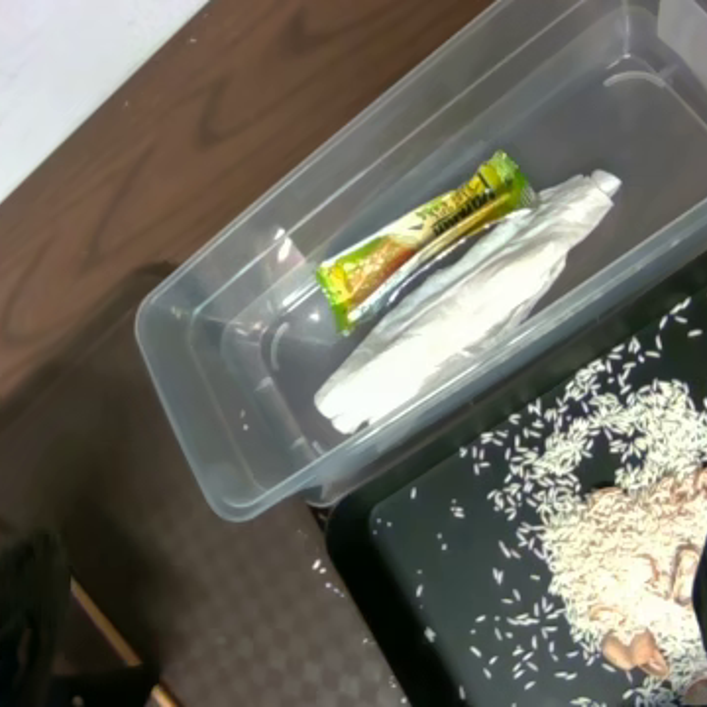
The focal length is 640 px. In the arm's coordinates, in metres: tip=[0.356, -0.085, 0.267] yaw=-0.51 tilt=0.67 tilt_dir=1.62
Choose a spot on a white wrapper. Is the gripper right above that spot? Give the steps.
White wrapper: pixel (478, 297)
Going straight down, the gripper lands at: (568, 474)
Offset right in the image ≈ -0.042 m
Offset up in the image ≈ 0.095 m
Image right, in the arm's axes = (cos(yaw), sin(yaw)) = (cos(-0.51), sin(-0.51)) = (0.873, -0.488)
Image up, in the arm's axes = (-sin(yaw), cos(yaw)) = (0.488, 0.873)
Move = offset right · image right + offset up · image up = -0.042 · (0.873, -0.488) + 0.095 · (0.488, 0.873) = (0.010, 0.103) m
Goal = tip + move = (0.356, -0.085) + (0.010, 0.103) = (0.366, 0.018) m
Length of the move = √(0.010² + 0.103²) = 0.103 m
Lined up (within 0.02 m)? 0.103 ≥ 0.02, so no
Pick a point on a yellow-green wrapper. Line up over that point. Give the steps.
Yellow-green wrapper: pixel (360, 273)
Going straight down, the gripper lands at: (568, 474)
Offset right in the image ≈ -0.113 m
Offset up in the image ≈ 0.114 m
Image right, in the arm's axes = (cos(yaw), sin(yaw)) = (cos(-0.51), sin(-0.51)) = (0.873, -0.488)
Image up, in the arm's axes = (-sin(yaw), cos(yaw)) = (0.488, 0.873)
Move = offset right · image right + offset up · image up = -0.113 · (0.873, -0.488) + 0.114 · (0.488, 0.873) = (-0.043, 0.155) m
Goal = tip + move = (0.356, -0.085) + (-0.043, 0.155) = (0.313, 0.070) m
Length of the move = √((-0.043)² + 0.155²) = 0.161 m
Already lined up (within 0.02 m)? 0.161 ≥ 0.02, so no
